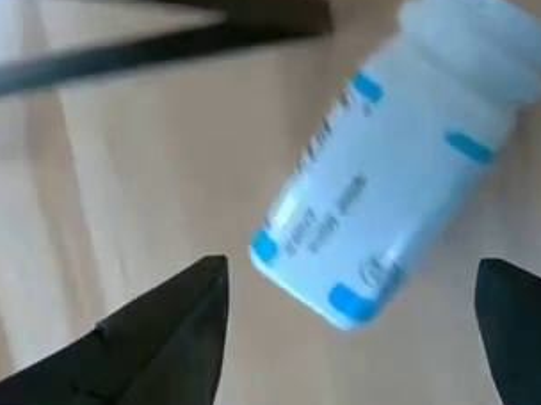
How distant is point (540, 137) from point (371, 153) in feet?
0.207

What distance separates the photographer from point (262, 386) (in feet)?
0.696

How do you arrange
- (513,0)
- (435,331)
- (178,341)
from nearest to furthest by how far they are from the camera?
(178,341)
(513,0)
(435,331)

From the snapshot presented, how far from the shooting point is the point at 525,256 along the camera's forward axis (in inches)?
6.51

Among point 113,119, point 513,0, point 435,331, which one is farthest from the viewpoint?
point 113,119

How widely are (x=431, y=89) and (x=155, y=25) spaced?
0.110 m

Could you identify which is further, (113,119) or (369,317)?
(113,119)

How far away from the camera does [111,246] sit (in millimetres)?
224

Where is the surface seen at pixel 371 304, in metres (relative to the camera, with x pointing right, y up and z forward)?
(0.024, -0.024, 0.135)

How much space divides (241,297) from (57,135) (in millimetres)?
92

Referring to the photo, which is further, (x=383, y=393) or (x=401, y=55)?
(x=383, y=393)

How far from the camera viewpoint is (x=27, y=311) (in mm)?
249

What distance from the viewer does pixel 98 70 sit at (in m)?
0.207

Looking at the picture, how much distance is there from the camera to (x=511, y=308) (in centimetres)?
8.9

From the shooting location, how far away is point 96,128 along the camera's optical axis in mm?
213

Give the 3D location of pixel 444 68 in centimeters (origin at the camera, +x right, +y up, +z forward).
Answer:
(3.7, 2.8, 11.9)

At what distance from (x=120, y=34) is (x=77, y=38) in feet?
0.060

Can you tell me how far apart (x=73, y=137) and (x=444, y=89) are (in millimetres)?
148

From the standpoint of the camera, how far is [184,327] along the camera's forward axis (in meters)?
0.078

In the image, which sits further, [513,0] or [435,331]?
[435,331]

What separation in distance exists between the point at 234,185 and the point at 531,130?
9.6 cm

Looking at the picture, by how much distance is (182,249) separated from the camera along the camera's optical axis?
0.212m

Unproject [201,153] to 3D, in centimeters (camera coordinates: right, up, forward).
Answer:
(-2.3, 1.7, 19.9)
